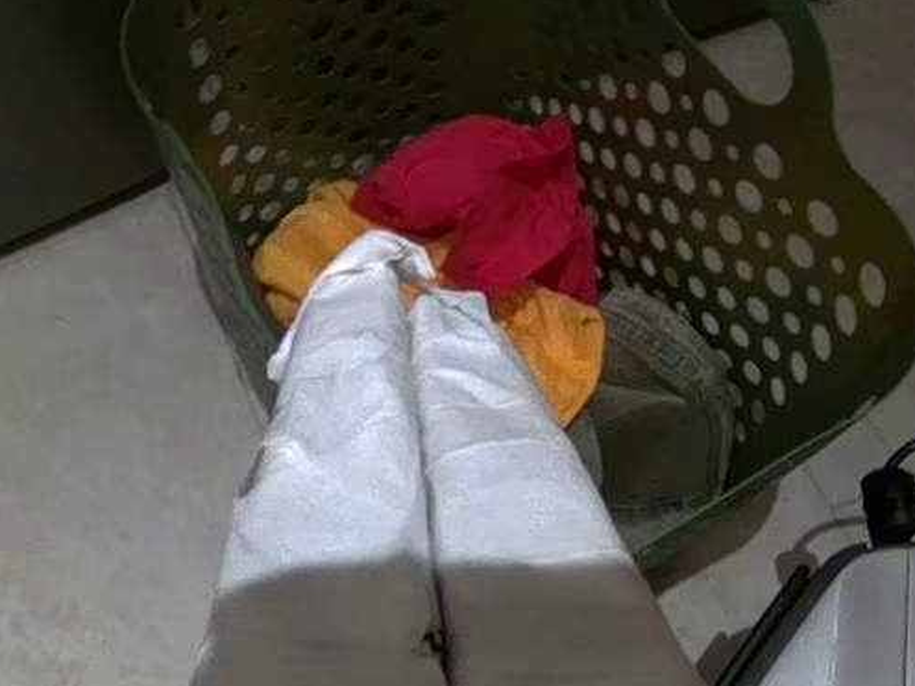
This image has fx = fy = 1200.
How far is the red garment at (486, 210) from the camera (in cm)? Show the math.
Actual size ≈ 13.8 cm
Edges: (359, 213), (585, 208)
Apparent size = √((585 - 359)² + (213 - 208)²) = 226 px
Depth = focal length × actual size / apparent size = 1200 × 13.8 / 226 = 73.3 cm
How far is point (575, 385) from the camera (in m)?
0.695
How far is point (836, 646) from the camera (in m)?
0.510
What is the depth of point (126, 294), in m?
0.877
